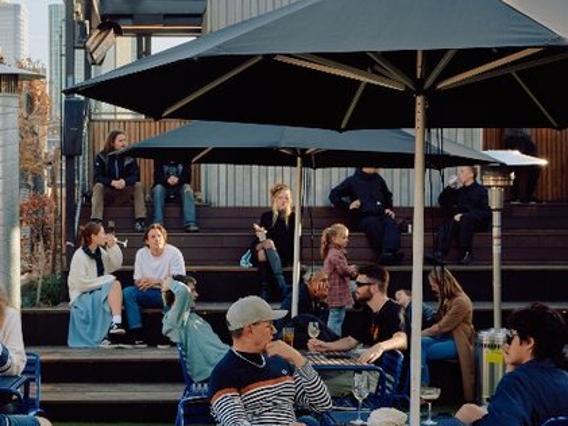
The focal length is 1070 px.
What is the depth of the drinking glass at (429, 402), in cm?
599.2
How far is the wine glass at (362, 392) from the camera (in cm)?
702.0
